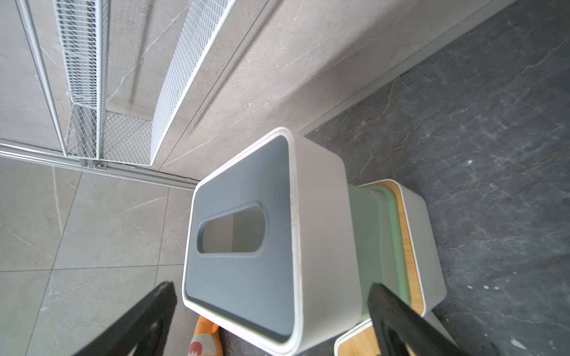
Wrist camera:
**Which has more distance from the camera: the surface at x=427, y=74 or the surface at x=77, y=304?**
The surface at x=77, y=304.

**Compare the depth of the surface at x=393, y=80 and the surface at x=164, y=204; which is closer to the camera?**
The surface at x=393, y=80.

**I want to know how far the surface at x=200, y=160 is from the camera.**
66.2 centimetres.

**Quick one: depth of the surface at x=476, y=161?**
24.2 centimetres.

